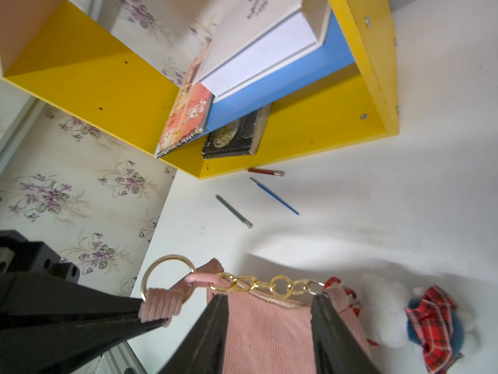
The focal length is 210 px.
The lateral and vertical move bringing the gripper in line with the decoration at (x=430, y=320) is 13.5 cm right and 8.1 cm down.
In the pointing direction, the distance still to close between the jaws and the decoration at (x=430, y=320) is 4.7 cm.
